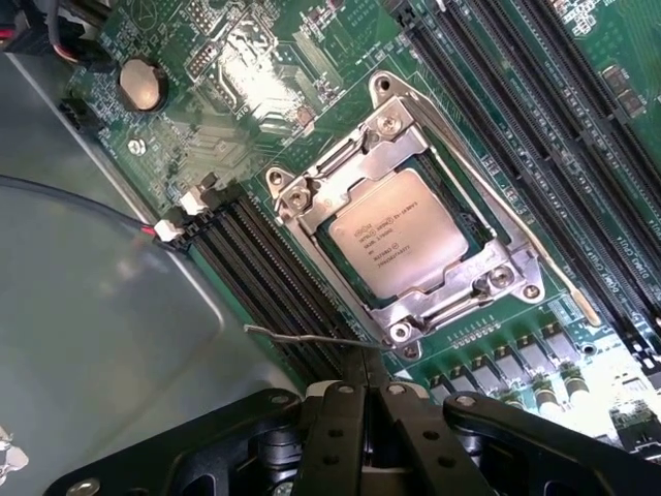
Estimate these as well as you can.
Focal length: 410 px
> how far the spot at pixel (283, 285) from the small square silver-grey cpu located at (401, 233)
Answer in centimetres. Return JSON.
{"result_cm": 6.1}
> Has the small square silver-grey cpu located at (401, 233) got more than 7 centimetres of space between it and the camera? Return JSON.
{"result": true}
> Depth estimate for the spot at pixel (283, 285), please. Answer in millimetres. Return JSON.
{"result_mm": 185}
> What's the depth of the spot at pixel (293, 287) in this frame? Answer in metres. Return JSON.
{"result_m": 0.186}
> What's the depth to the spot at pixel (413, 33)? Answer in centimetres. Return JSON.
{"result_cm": 13.3}
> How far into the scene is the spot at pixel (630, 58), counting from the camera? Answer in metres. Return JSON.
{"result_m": 0.123}
